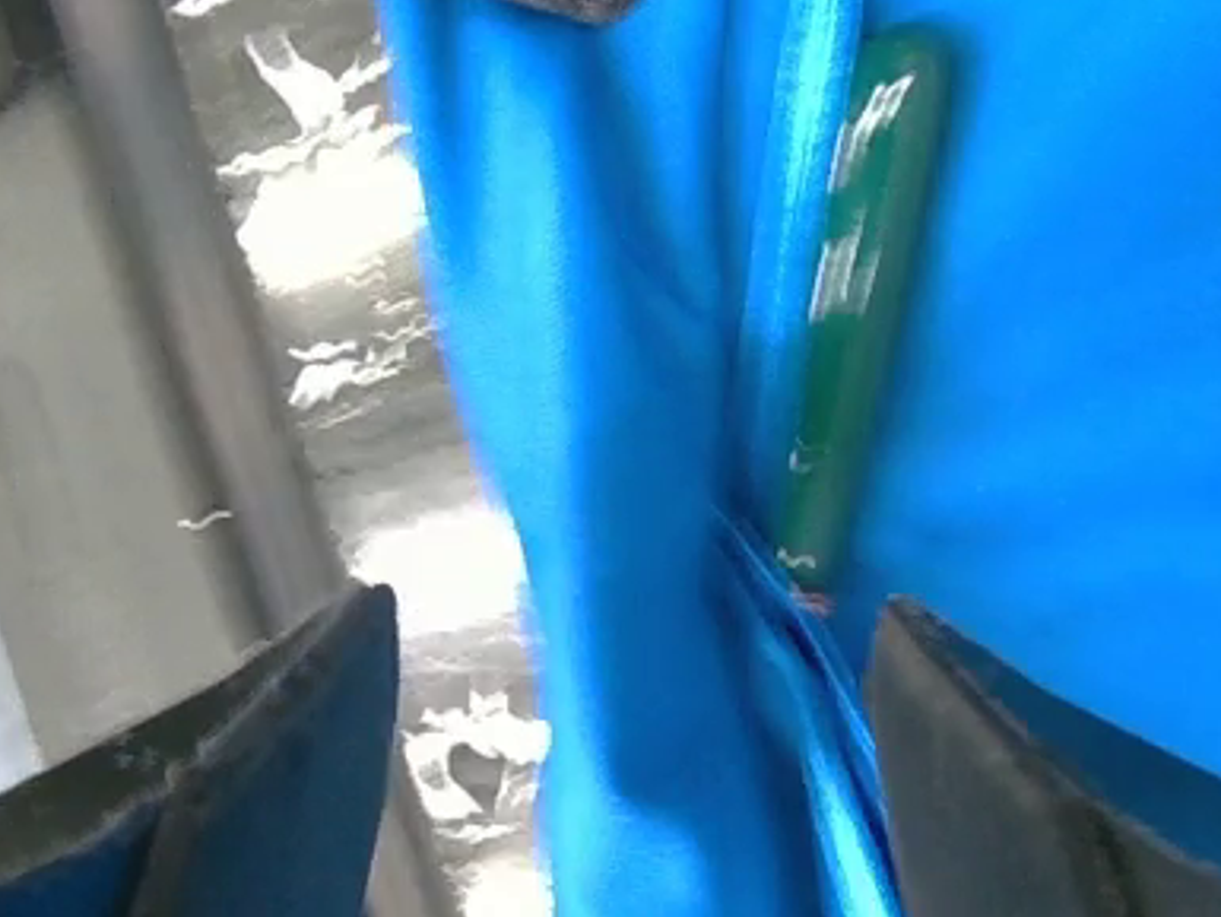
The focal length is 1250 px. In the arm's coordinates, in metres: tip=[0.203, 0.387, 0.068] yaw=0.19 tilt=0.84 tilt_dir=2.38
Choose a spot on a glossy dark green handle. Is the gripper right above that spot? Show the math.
Glossy dark green handle: at (899, 99)
Spot straight below the gripper: (820, 509)
Offset right in the image ≈ 0.011 m
Offset up in the image ≈ 0.062 m
Image right, in the arm's axes = (cos(yaw), sin(yaw)) = (cos(0.19), sin(0.19)) = (0.982, 0.189)
Image up, in the arm's axes = (-sin(yaw), cos(yaw)) = (-0.189, 0.982)
Move = offset right * image right + offset up * image up = 0.011 * (0.982, 0.189) + 0.062 * (-0.189, 0.982) = (-0.001, 0.063) m
Target = tip + move = (0.203, 0.387) + (-0.001, 0.063) = (0.202, 0.450) m
Length of the move = sqrt((-0.001)^2 + 0.063^2) = 0.063 m
Lined up (within 0.02 m)? 0.063 >= 0.02, so no
